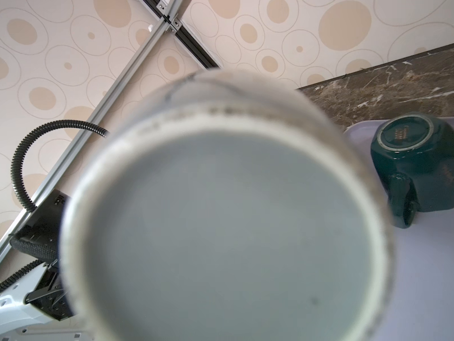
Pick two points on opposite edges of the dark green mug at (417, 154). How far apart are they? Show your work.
True size ≈ 12.6 cm
Endpoints: (403, 115), (437, 210)
Size in pixels = √((437 − 403)² + (210 − 115)²) = 101 px
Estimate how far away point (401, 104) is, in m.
0.347
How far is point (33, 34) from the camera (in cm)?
51.3
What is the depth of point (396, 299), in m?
0.234
